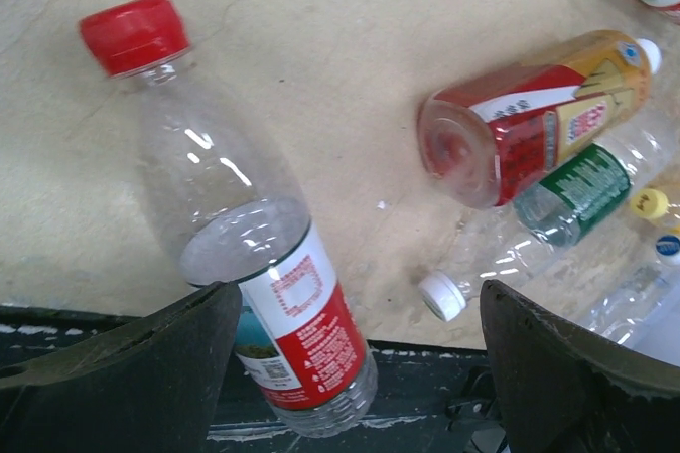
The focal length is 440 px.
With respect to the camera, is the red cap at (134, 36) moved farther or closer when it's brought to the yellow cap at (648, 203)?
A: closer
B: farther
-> B
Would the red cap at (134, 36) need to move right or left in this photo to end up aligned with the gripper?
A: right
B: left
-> A
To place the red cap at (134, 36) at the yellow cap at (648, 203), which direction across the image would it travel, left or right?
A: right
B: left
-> A
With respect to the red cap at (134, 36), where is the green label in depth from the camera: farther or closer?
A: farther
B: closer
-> A
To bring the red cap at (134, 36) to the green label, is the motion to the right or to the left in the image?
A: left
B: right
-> B
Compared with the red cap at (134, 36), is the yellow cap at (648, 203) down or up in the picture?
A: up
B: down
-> B
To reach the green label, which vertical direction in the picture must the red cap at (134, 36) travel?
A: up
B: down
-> B
